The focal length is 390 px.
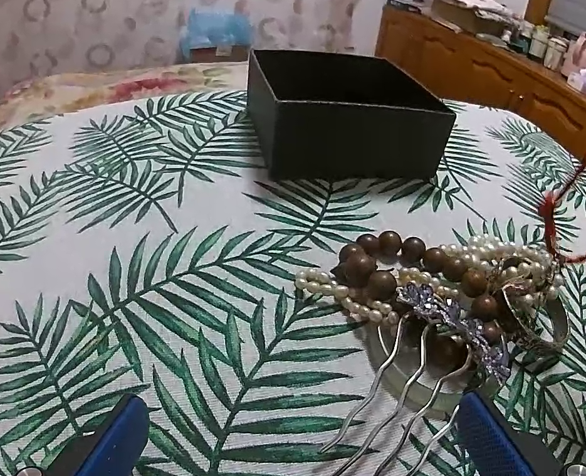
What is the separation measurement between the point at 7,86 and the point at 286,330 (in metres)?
2.285

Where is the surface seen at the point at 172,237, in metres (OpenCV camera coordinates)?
(-0.067, -0.001, 0.206)

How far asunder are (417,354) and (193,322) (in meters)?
0.103

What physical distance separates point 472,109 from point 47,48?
2072 mm

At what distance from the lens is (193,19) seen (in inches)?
70.41

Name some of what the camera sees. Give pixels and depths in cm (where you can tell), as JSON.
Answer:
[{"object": "red cord bracelet", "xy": [565, 217]}, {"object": "palm-leaf cloth", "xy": [117, 249], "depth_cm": 19.5}, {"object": "silver hair comb", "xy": [421, 362], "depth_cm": 14.9}, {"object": "wooden bead bracelet", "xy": [383, 264]}]

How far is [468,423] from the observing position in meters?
0.095

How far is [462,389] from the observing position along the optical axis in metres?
0.150

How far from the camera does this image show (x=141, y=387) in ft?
0.454

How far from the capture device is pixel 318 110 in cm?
22.2

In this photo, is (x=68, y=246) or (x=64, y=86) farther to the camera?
(x=64, y=86)

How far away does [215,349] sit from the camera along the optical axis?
157 millimetres

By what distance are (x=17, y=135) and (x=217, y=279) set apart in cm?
28.1

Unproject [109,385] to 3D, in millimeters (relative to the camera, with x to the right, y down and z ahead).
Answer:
(-76, 58, 137)

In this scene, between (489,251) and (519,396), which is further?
(489,251)

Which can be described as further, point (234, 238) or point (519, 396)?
point (234, 238)

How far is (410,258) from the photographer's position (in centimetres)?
20.7

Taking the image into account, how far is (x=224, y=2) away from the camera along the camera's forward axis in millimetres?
1784
